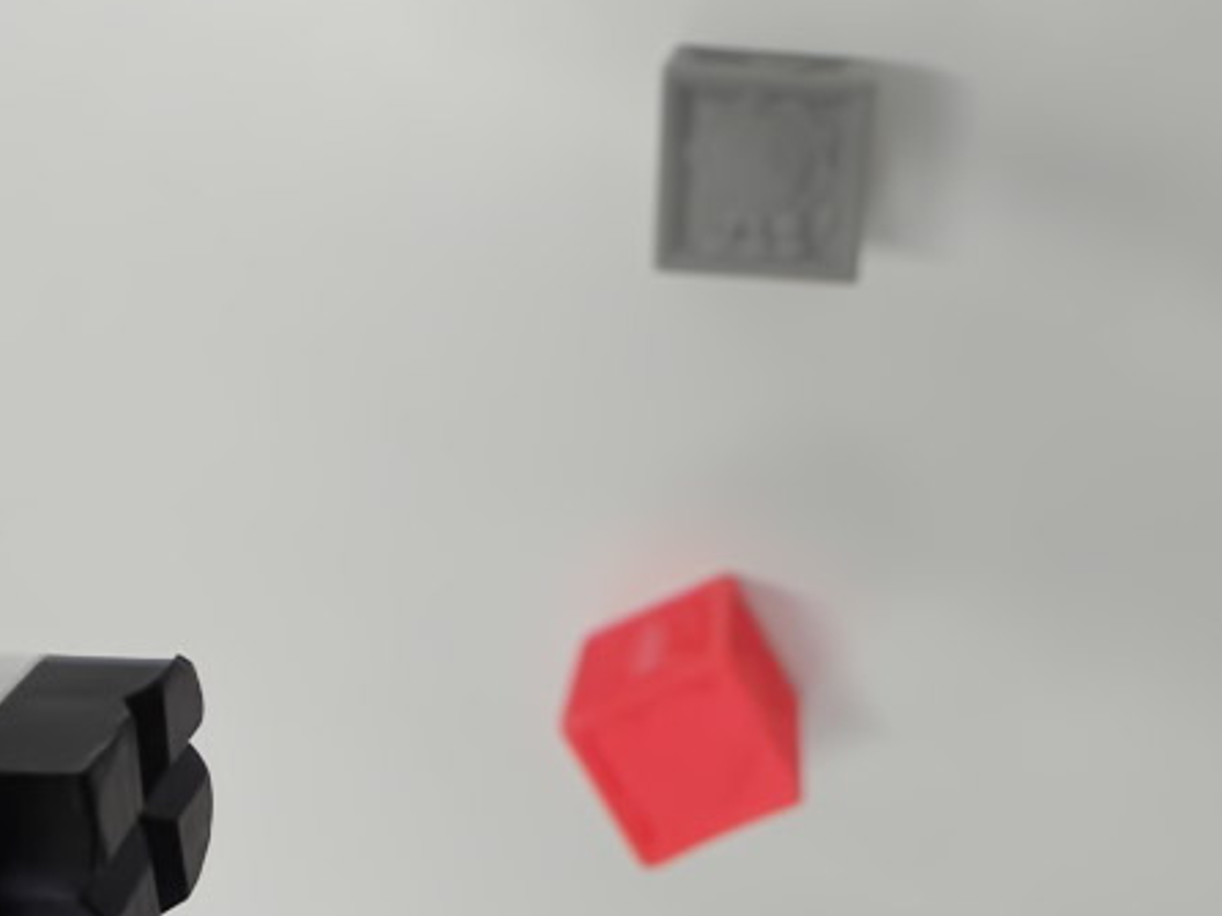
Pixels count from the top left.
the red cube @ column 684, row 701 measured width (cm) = 7
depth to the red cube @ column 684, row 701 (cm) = 40
